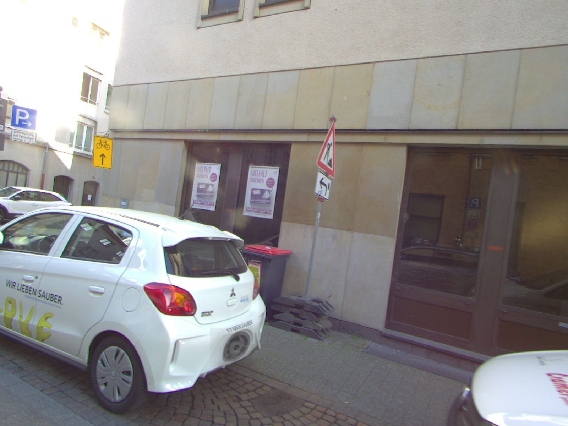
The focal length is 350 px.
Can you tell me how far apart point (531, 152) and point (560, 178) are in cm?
43

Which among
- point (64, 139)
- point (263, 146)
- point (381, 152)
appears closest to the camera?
point (381, 152)

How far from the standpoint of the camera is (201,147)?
6.90 meters

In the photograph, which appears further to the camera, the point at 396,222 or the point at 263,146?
the point at 263,146

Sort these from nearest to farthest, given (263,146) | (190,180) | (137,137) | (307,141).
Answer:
1. (307,141)
2. (263,146)
3. (190,180)
4. (137,137)

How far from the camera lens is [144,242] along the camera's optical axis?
2.84m

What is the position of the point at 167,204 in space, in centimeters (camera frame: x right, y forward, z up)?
(-236, 703, 16)

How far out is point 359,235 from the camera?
16.9 ft

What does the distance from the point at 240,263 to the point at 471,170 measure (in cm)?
331

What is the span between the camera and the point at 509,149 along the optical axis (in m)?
4.46

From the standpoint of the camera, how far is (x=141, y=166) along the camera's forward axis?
747cm

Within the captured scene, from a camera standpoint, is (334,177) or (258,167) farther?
(258,167)

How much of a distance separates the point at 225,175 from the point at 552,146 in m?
4.87

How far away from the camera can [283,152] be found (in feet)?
19.7

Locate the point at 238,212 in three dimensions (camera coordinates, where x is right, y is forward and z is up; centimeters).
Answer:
(-83, 634, 0)

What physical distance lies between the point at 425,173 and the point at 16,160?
62.2 ft

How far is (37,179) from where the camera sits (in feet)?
57.8

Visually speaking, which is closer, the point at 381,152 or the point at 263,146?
the point at 381,152

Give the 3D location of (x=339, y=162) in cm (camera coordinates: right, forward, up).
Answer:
(85, 540, 74)

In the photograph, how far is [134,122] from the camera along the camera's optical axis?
766cm

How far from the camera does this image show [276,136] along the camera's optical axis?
5.92m

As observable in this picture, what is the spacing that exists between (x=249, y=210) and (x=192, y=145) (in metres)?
1.90

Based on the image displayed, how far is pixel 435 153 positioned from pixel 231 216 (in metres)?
3.53
